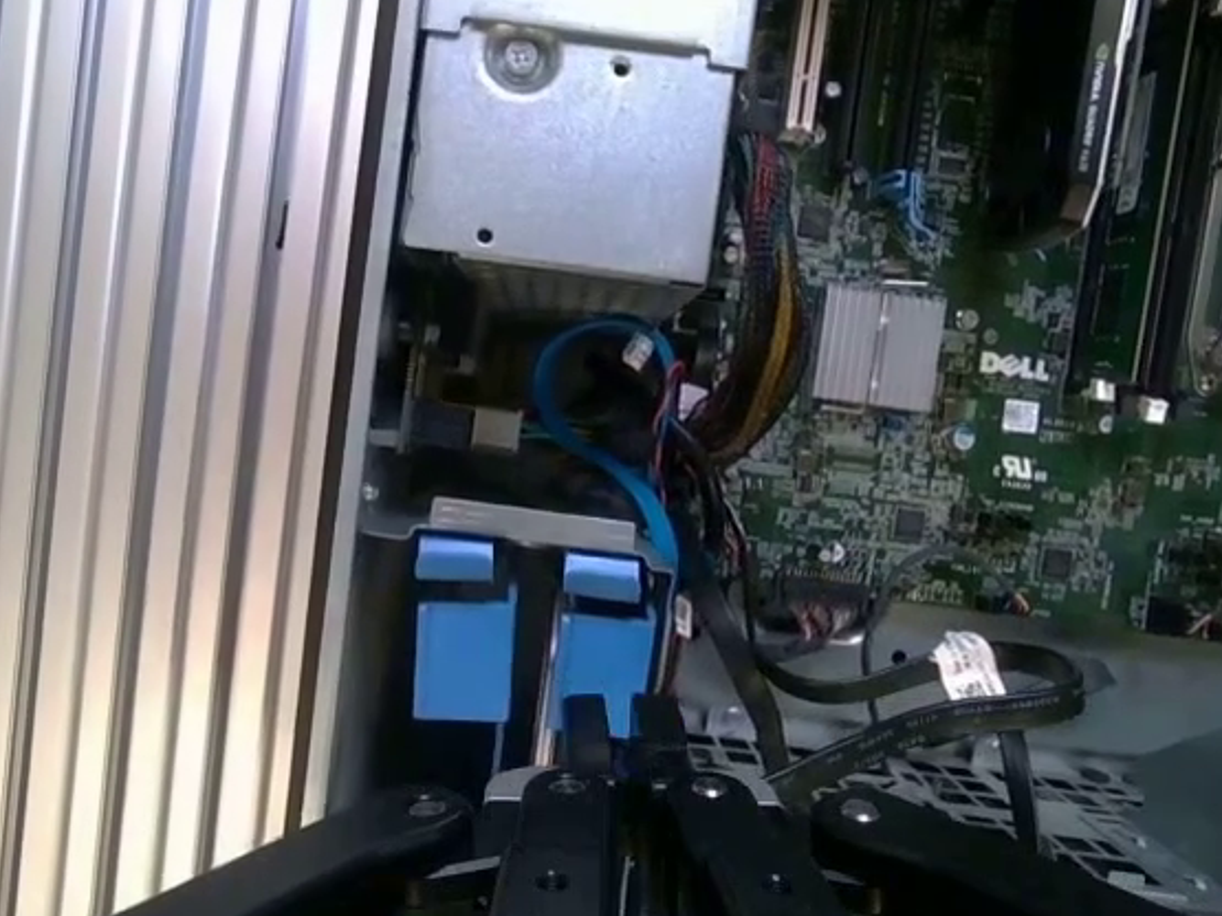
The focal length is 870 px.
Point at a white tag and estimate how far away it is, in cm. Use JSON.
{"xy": [965, 659], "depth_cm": 21.6}
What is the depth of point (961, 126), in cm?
31.2
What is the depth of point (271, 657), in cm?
34.9
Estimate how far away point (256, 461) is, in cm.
34.4
